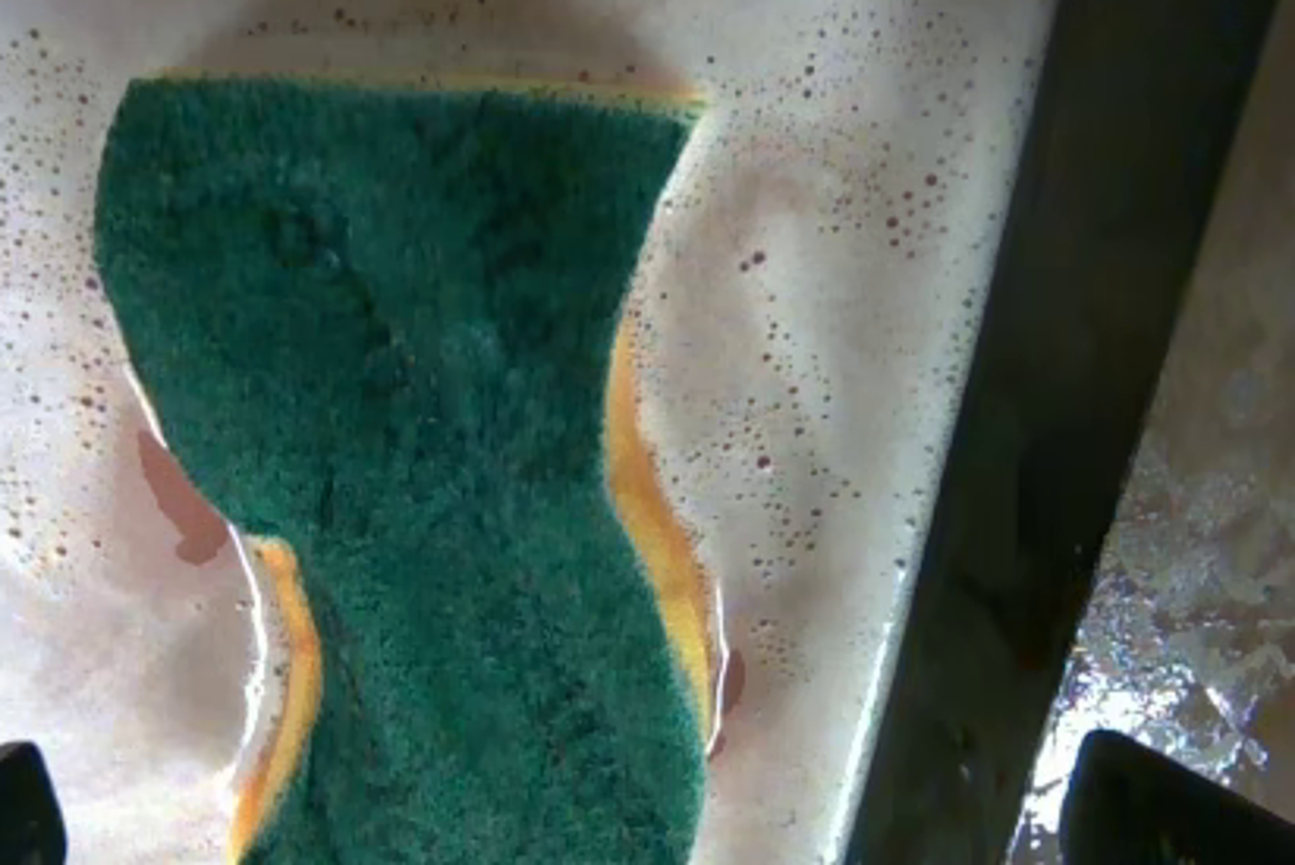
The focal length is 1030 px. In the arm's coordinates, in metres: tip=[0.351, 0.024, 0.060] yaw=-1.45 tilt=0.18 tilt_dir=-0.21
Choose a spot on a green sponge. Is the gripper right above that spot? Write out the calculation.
Green sponge: at (425, 495)
Going straight down, the gripper lands at: (544, 627)
Error right in the image ≈ -0.014 m
Error up in the image ≈ 0.018 m
Image right, in the arm's axes = (cos(yaw), sin(yaw)) = (cos(-1.45), sin(-1.45)) = (0.121, -0.993)
Image up, in the arm's axes = (-sin(yaw), cos(yaw)) = (0.993, 0.121)
Move = error right * image right + error up * image up = -0.014 * (0.121, -0.993) + 0.018 * (0.993, 0.121) = (0.016, 0.016) m
New position = tip + move = (0.351, 0.024) + (0.016, 0.016) = (0.367, 0.040) m
Distance to move = sqrt(0.016^2 + 0.016^2) = 0.023 m
Lined up (within 0.02 m)? 0.023 >= 0.02, so no
